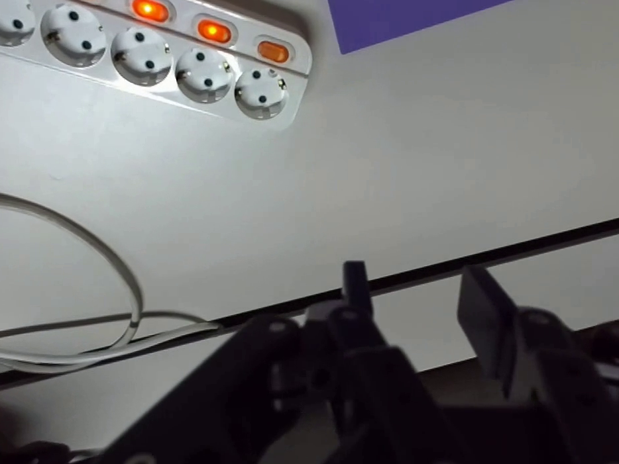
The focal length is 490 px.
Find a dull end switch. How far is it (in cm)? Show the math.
Position in the image: (272, 51)
Opposite edges: (258, 45), (289, 58)
Span in pixels = sqrt((289 - 258)^2 + (58 - 45)^2) = 34 px
True span ≈ 2.3 cm
Depth = focal length * true span / span in pixels = 490 * 2.3 / 34 = 33.1 cm
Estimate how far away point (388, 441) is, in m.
0.077
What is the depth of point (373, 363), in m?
0.099
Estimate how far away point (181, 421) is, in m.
0.087
